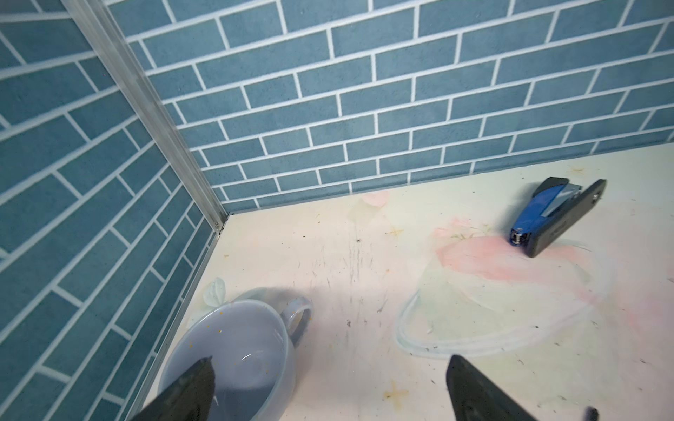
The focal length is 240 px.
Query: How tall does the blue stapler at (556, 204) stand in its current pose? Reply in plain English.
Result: I'd say 4.1 cm.
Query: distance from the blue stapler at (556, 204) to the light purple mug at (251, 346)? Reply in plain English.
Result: 42.1 cm
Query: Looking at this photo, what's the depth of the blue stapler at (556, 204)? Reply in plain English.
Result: Somewhere near 30.7 cm.
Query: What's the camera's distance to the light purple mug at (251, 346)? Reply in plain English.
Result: Roughly 27.9 cm from the viewpoint.
